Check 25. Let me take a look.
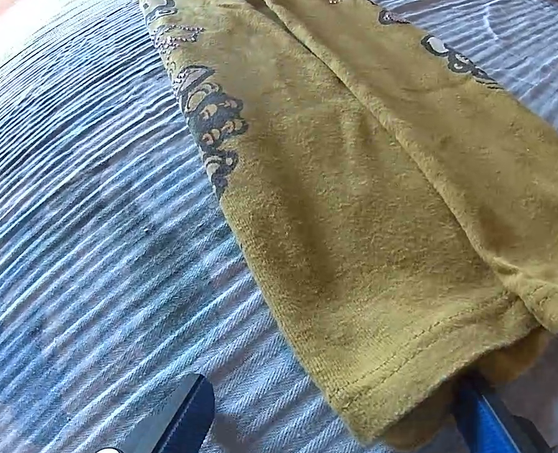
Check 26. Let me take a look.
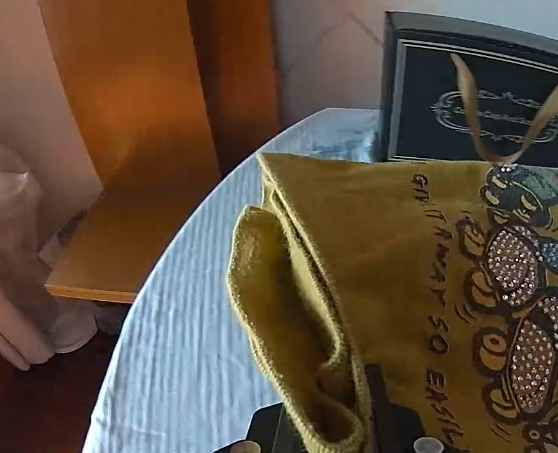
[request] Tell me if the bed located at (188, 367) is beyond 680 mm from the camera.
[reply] no
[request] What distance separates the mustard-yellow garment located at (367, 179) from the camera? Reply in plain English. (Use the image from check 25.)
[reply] Looks like 150 mm.
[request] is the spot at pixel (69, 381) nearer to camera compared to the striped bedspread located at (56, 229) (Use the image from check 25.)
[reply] yes
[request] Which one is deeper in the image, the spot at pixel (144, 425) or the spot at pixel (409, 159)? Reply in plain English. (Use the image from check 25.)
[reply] the spot at pixel (409, 159)
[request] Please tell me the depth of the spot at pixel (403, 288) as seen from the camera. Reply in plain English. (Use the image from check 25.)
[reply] It's 119 mm away.
